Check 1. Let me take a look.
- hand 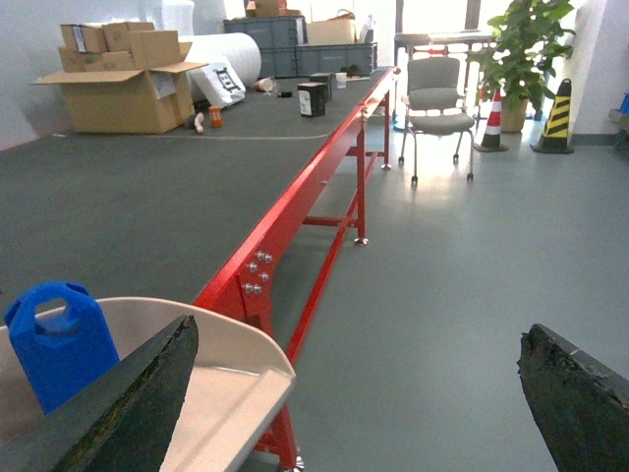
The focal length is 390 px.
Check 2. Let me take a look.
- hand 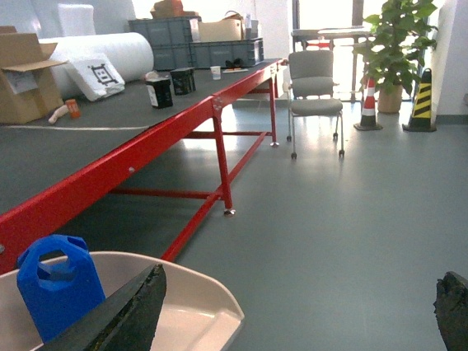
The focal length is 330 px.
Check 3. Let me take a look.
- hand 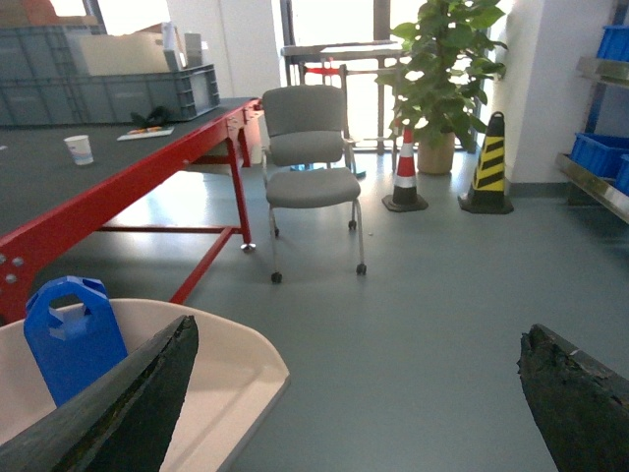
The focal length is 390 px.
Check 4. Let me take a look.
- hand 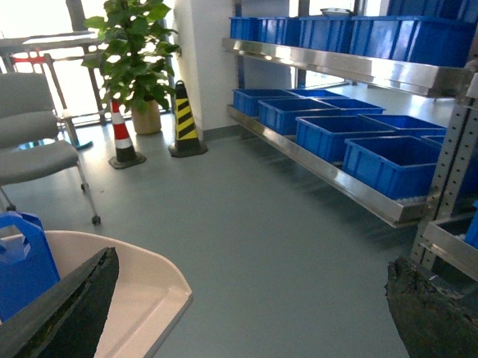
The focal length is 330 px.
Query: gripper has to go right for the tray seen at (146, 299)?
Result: No
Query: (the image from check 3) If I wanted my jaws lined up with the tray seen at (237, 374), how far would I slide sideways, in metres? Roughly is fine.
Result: Left by 0.07 m
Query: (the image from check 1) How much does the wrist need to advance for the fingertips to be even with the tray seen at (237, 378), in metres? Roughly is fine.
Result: 0.11 m
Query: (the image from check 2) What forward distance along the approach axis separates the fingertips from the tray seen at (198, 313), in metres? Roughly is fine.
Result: 0.12 m
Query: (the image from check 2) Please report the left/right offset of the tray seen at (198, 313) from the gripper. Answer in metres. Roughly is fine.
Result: Left by 0.07 m
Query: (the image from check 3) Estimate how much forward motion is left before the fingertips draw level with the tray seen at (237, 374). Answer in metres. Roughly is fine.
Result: 0.11 m
